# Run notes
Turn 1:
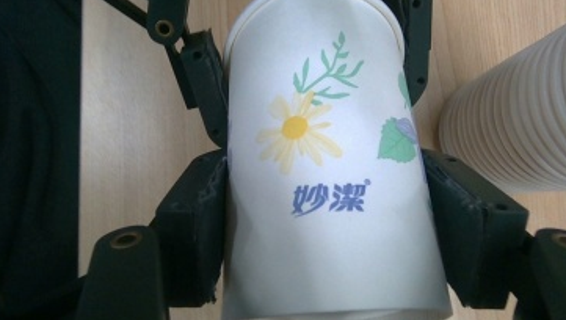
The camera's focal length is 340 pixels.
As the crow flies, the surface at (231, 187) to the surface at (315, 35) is 0.041 meters.
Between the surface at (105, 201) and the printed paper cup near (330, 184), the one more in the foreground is the printed paper cup near (330, 184).
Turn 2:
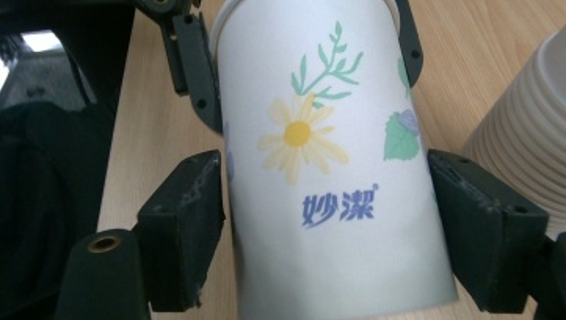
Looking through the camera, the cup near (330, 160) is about 0.066 meters away.
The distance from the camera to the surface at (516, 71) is 0.271 meters.
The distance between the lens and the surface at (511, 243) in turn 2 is 0.061 meters.
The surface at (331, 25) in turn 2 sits 0.073 meters from the camera.
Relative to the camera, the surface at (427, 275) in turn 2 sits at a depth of 0.066 meters.
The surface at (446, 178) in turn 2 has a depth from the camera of 0.078 meters.
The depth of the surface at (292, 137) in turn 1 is 0.072 meters.
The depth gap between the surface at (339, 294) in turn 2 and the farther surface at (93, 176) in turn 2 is 0.211 meters.
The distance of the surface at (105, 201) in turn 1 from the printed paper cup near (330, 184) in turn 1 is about 0.172 meters.
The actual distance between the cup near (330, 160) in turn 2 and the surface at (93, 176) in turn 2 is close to 0.261 meters.
